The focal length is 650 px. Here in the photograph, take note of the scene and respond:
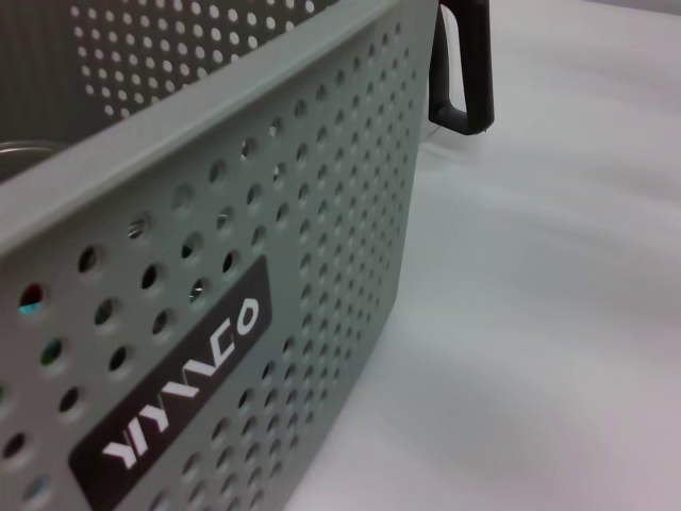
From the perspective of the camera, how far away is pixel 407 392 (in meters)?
0.264

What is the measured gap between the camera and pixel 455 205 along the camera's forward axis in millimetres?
379

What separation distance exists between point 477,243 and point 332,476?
6.47 inches

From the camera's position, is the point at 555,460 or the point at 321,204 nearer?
the point at 321,204

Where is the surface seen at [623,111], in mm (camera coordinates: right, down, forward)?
(215, -111, 486)

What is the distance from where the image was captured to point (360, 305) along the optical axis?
0.222 metres

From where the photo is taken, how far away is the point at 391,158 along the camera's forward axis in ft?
0.697

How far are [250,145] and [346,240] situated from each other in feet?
0.232

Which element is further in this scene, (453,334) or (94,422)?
(453,334)

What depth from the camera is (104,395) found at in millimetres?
107

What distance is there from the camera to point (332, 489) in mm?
228

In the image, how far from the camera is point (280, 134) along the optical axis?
0.437 feet

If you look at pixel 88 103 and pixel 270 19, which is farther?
pixel 88 103

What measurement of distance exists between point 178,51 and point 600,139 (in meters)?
0.291

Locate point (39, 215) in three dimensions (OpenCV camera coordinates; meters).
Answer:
(-0.034, -0.005, 0.075)

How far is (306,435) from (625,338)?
0.543 ft

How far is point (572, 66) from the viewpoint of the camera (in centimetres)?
55.6

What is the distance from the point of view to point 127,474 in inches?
4.69

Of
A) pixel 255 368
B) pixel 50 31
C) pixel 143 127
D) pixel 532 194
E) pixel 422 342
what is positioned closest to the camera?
pixel 143 127

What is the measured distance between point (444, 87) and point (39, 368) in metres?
0.356

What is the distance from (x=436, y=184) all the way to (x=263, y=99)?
0.286 m

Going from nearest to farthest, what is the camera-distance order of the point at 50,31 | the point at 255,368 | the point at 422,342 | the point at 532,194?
the point at 255,368, the point at 422,342, the point at 50,31, the point at 532,194

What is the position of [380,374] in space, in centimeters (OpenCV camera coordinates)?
(1.9, 4.8, 27.1)
